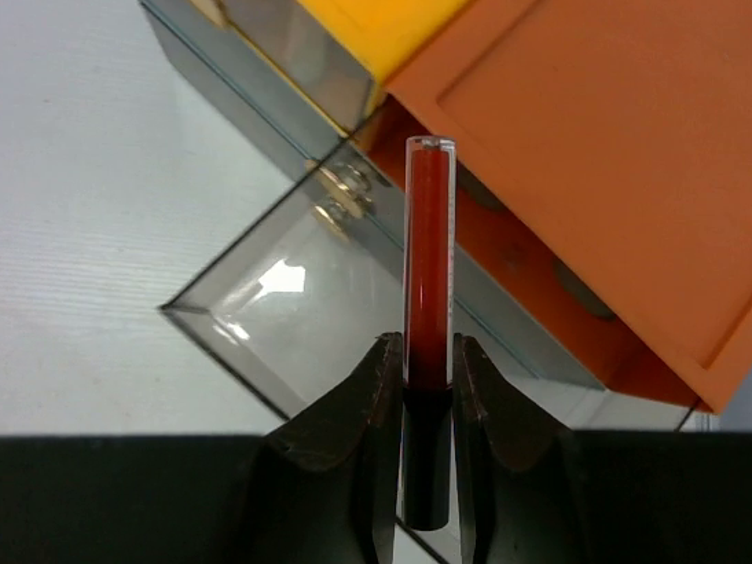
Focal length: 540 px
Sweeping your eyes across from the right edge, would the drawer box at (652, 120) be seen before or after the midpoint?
before
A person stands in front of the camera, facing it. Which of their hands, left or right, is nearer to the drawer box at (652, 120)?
left
